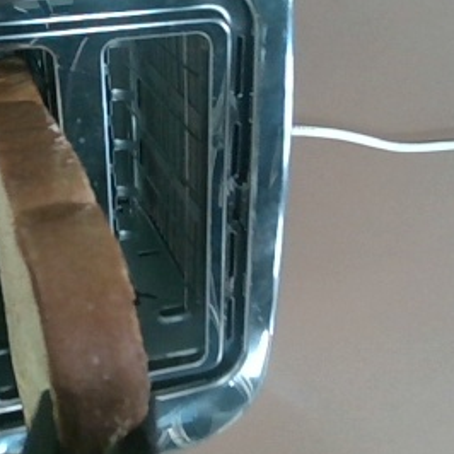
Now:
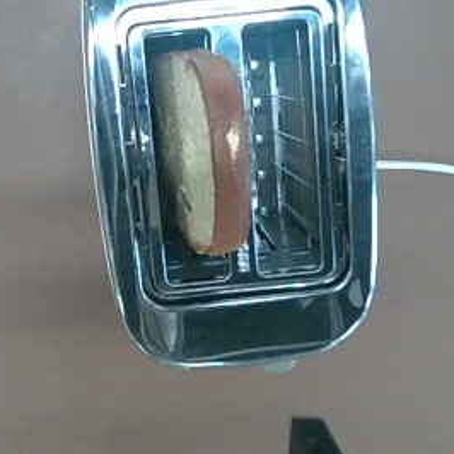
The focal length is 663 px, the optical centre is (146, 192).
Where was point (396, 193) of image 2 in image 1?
hidden
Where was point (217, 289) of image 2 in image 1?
hidden
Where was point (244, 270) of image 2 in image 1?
hidden
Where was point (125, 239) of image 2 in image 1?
out of view
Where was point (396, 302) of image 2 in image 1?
hidden
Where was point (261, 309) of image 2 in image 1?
hidden
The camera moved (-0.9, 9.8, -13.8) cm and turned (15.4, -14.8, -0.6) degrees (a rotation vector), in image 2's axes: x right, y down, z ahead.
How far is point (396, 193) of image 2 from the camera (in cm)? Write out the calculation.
Match in image 1: hidden, so can't triangulate
Estimated depth ≈ 55.0 cm
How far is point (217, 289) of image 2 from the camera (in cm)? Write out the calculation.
Match in image 1: hidden, so can't triangulate
Estimated depth ≈ 37.4 cm
